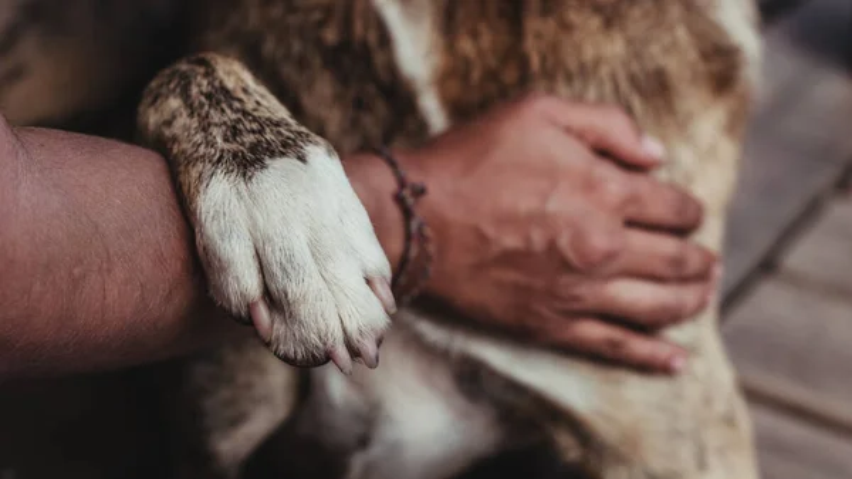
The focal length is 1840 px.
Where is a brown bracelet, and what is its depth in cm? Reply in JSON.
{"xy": [413, 236], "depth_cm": 75.8}
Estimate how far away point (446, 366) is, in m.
0.839
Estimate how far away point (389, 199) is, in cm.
75.7
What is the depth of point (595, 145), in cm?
82.3
